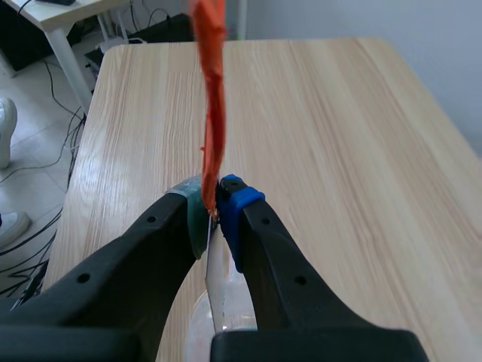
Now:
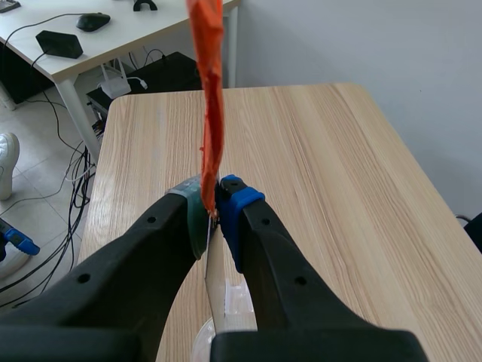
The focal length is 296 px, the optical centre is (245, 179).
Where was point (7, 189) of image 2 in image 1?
[5, 157]
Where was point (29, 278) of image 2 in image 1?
[27, 245]
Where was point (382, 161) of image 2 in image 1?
[412, 122]
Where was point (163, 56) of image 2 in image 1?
[168, 17]
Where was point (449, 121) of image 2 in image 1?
out of view
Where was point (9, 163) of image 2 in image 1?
[6, 129]
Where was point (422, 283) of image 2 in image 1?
[463, 259]
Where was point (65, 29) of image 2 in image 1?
out of view
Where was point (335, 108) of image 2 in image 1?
[358, 65]
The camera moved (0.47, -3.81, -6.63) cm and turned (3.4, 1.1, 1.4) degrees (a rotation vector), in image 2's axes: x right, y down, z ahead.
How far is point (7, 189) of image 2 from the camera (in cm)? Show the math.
In image 1: (5, 157)
Lens distortion: too large to triangulate
Depth by eye ≈ 126.3 cm
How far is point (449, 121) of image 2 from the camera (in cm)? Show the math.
In image 1: out of view, so can't triangulate
Depth by eye ≈ 85.8 cm
